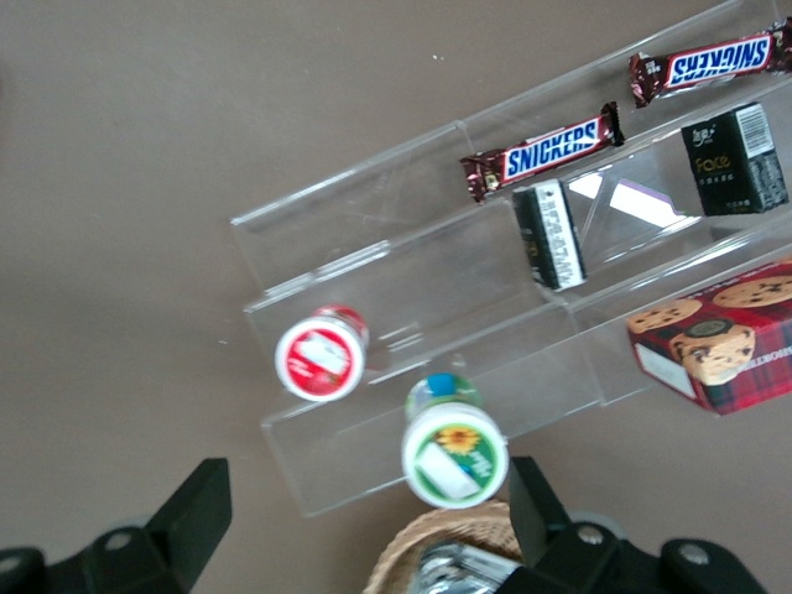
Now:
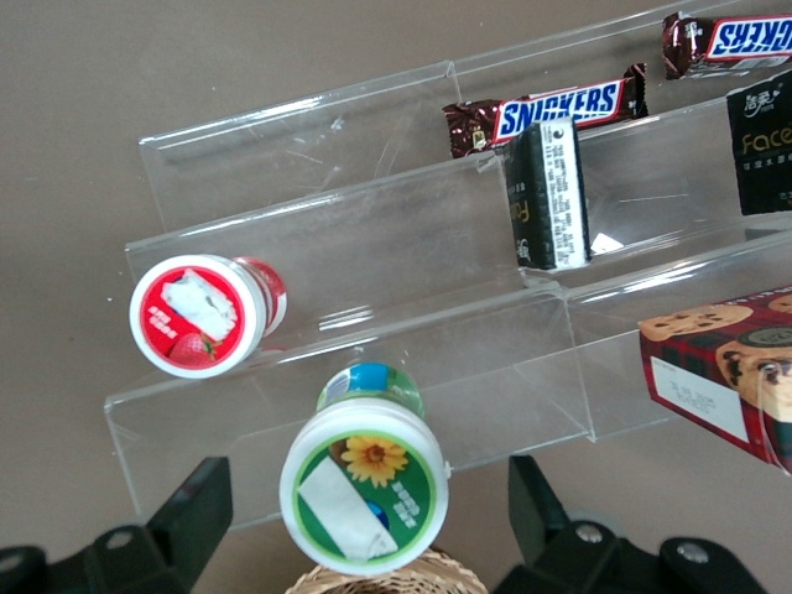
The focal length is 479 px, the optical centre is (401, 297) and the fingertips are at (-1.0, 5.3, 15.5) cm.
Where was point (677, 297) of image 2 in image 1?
[657, 291]
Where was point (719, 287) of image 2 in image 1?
[690, 278]
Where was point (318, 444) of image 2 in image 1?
[423, 435]
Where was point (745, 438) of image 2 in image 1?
[694, 395]
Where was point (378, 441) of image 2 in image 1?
[458, 429]
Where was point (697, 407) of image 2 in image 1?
[666, 377]
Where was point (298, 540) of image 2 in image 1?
[420, 491]
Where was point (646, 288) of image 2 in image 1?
[632, 290]
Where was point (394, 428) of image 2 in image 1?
[467, 420]
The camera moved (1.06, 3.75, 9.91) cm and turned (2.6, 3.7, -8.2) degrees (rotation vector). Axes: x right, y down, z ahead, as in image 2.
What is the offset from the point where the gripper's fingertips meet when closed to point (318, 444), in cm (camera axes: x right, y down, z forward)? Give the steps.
Same point in image 1: (423, 435)
Lens distortion: small
Without the rotation = (423, 435) rotated by (-2.6, -3.7, 8.2) degrees = (370, 458)
Disparity in x = 370 - 318 = 52 px
Pixels from centre = 370 - 401 = -31 px
Depth = (focal length · move right - pixels from centre · move ahead) / disparity = (479 · 1.06 - (-31) · 9.91) / 52 = (507.74 - (-307.21)) / 52 = 814.95 / 52 = 15.7 cm
Right of the camera = (x - centre x) · depth / focal length = (318 - 401) · 15.7 / 479 = -2.7 cm
Down from the camera = (y - centre y) · depth / focal length = (444 - 297) · 15.7 / 479 = 4.8 cm
From the fingertips = (right, down, depth) - fingertips = (-2.7, 4.8, 15.7) - (-1.0, 5.3, 15.5) = (-1.7, -0.5, 0.2) cm
Between the fingers? yes
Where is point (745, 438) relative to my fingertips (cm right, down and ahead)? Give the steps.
Same point in image 1: (694, 395)
Lens distortion: small
Without the rotation = (694, 395) rotated by (-2.6, -3.7, 8.2) degrees = (639, 452)
Disparity in x = 639 - 745 = -106 px
Pixels from centre = 639 - 401 = 238 px
Depth = (focal length · move right - pixels from centre · move ahead) / disparity = (479 · 1.06 - 238 · 9.91) / (-106) = (507.74 - 2358.58) / (-106) = -1850.84 / (-106) = 17.5 cm
Right of the camera = (x - centre x) · depth / focal length = (745 - 401) · 17.5 / 479 = 12.6 cm
Down from the camera = (y - centre y) · depth / focal length = (438 - 297) · 17.5 / 479 = 5.2 cm
From the fingertips = (right, down, depth) - fingertips = (12.6, 5.2, 17.5) - (-1.0, 5.3, 15.5) = (13.6, -0.1, 2.0) cm
Between the fingers? no
